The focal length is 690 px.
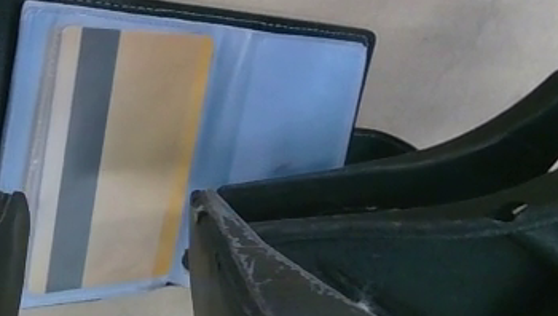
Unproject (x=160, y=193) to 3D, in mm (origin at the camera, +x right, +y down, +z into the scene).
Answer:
(-40, 12, 228)

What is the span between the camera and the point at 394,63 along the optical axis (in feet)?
0.979

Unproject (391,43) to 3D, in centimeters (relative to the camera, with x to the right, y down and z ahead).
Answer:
(4.5, -4.7, 29.3)

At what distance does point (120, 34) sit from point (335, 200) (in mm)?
84

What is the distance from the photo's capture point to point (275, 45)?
23.7 centimetres

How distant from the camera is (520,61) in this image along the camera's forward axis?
1.181 feet

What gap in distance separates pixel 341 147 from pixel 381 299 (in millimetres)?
95

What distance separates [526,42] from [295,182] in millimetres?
186

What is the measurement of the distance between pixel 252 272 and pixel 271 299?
1.0 cm

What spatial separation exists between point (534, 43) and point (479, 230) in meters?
0.214

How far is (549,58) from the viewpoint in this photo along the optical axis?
1.234ft

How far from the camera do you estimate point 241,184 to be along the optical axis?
0.750 feet

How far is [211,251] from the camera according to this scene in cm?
11.0

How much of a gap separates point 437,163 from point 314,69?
0.058 metres

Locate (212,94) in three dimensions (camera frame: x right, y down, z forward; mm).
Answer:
(-22, -21, 227)

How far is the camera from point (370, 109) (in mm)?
299

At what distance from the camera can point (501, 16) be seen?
1.104 feet

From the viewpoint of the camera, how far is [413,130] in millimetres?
323
